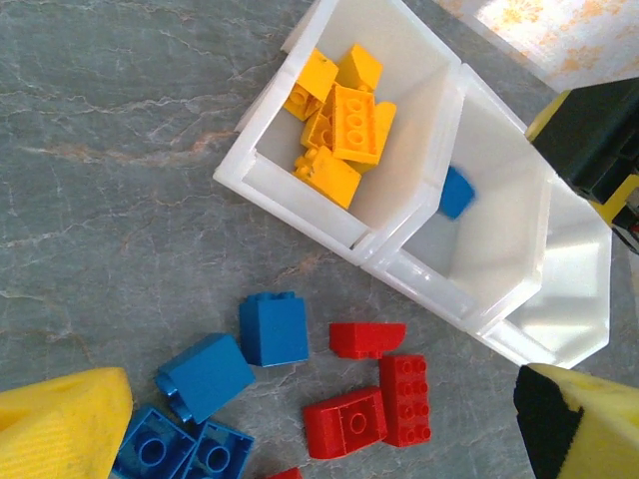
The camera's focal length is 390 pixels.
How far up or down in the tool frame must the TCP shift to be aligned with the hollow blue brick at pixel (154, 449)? down 11.2 cm
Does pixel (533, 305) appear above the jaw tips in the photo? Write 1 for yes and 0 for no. 1
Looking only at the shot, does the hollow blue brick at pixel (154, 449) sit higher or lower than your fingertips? lower
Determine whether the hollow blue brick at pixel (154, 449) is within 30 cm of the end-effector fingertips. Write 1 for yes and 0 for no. 1
